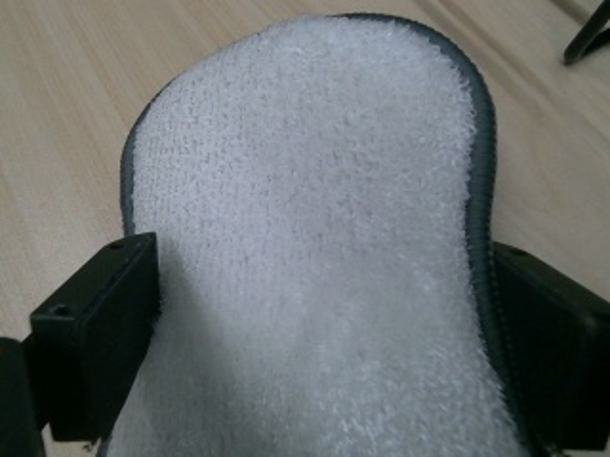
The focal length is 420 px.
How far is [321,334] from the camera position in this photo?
0.264ft

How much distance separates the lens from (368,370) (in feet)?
0.25

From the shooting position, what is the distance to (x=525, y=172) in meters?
0.12

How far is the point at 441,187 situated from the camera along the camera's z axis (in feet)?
0.29

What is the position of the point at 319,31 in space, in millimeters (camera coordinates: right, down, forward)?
(3, -50, 105)

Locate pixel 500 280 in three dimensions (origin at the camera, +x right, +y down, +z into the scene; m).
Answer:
(0.037, 0.010, 0.083)

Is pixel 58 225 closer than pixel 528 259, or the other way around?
pixel 528 259

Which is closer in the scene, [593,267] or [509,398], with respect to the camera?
[509,398]

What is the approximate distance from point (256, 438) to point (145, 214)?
2.16 inches

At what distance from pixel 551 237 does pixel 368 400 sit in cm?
7.2

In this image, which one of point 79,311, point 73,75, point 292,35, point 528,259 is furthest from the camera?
point 73,75

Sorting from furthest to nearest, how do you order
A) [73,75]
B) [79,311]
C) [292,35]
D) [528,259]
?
[73,75], [292,35], [528,259], [79,311]

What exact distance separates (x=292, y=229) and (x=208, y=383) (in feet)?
0.12

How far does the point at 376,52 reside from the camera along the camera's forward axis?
10.0 centimetres

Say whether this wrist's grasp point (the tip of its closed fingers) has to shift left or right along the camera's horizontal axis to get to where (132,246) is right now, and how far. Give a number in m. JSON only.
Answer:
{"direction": "left", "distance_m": 0.034}

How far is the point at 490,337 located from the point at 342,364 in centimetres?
2.7

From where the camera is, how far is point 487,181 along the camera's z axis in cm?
8.9

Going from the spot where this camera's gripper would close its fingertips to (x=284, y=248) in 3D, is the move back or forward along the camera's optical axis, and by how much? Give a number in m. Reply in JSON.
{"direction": "back", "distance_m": 0.025}

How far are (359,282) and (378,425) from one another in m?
0.03

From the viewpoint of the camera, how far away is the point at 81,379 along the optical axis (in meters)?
0.06

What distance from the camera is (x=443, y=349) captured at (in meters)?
0.08

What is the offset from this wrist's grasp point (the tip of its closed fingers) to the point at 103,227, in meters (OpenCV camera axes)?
(-0.058, -0.007, 0.004)

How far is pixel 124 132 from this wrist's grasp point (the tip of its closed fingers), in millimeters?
70

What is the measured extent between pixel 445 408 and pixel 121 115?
0.403 feet

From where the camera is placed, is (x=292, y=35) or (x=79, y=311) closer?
(x=79, y=311)

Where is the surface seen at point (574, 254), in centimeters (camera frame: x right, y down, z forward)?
(6.9, 0.7, 11.2)

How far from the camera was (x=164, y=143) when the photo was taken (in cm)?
10.1
